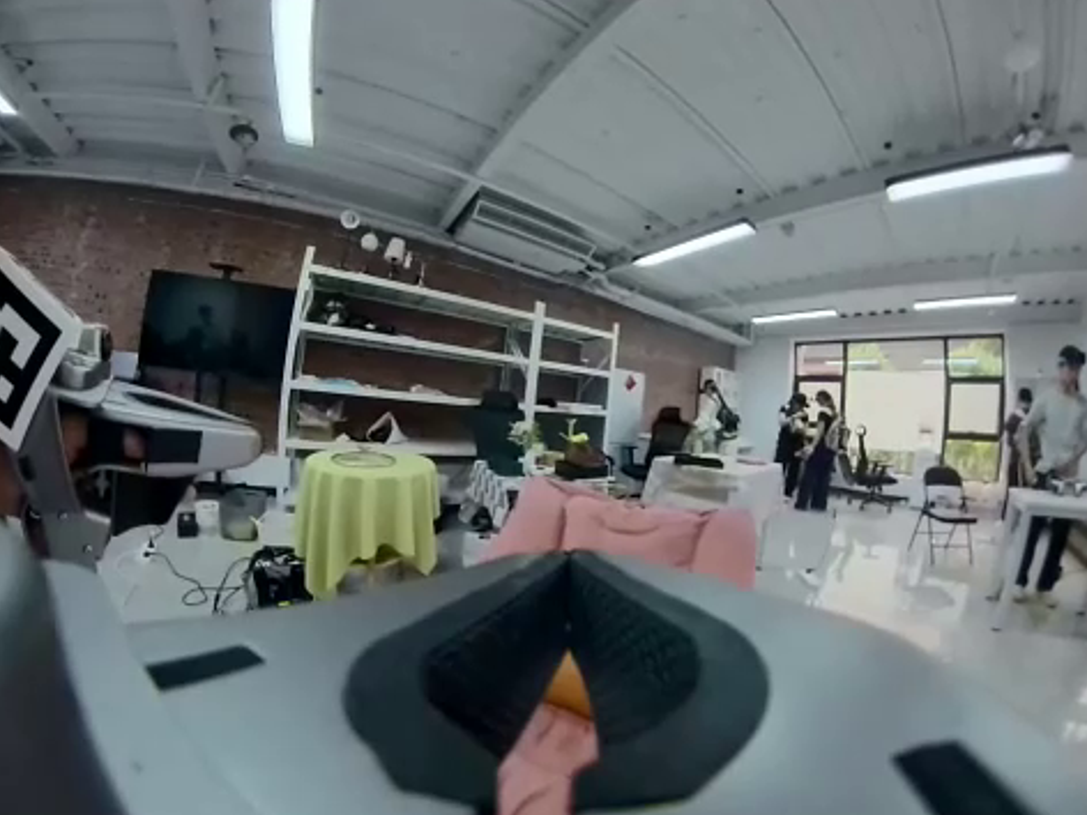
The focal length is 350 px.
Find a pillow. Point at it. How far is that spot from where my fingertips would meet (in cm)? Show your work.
Where the fingertips would meet: at (553, 541), depth ≈ 10.7 cm
Pillow: at (613, 528), depth ≈ 87.4 cm
Ahead = object depth - fingertip depth = 87.4 - 10.7 = 76.7 cm
Right of the fingertips ≈ 10.7 cm
Down from the fingertips ≈ 34.5 cm
Straight-line distance = √(ahead² + right² + down²) = √(76.7² + 10.7² + 34.5²) = 84.8 cm
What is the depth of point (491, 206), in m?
2.69
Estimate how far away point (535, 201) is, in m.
2.71
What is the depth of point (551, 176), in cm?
259.4
